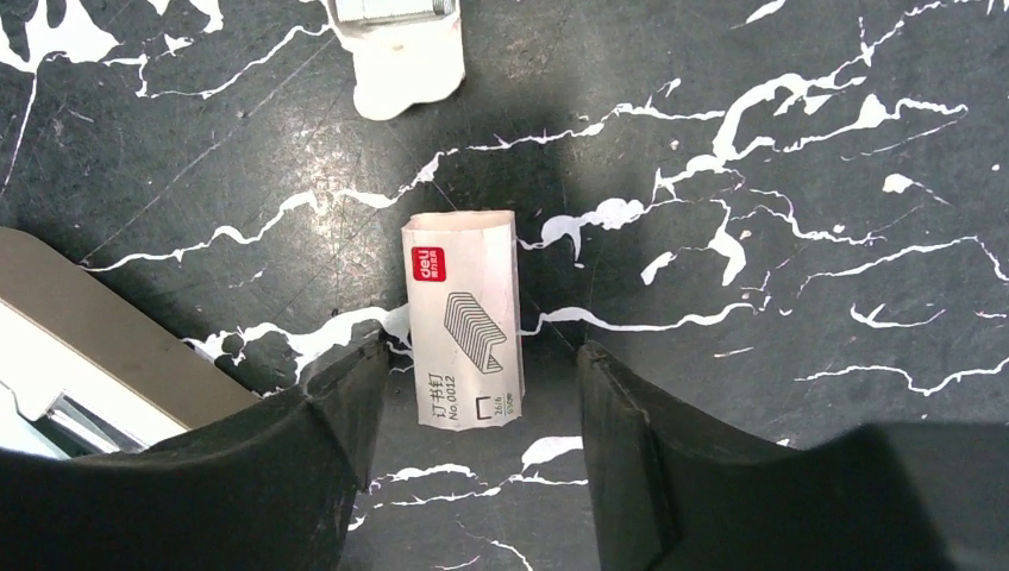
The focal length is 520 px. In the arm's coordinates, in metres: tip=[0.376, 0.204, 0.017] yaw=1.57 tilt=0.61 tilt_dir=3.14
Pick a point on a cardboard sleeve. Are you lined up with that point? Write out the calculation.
Cardboard sleeve: pixel (457, 243)
Going straight down, the gripper lands at: (478, 351)
Offset right in the image ≈ -0.004 m
Offset up in the image ≈ 0.035 m
Image right, in the arm's axes = (cos(yaw), sin(yaw)) = (cos(1.57), sin(1.57)) = (0.001, 1.000)
Image up, in the arm's axes = (-sin(yaw), cos(yaw)) = (-1.000, 0.001)
Move = offset right × image right + offset up × image up = -0.004 × (0.001, 1.000) + 0.035 × (-1.000, 0.001) = (-0.035, -0.004) m
New position = tip + move = (0.376, 0.204) + (-0.035, -0.004) = (0.341, 0.200) m
Distance to move = √((-0.035)² + (-0.004)²) = 0.035 m
Lined up (within 0.02 m)? 0.035 ≥ 0.02, so no
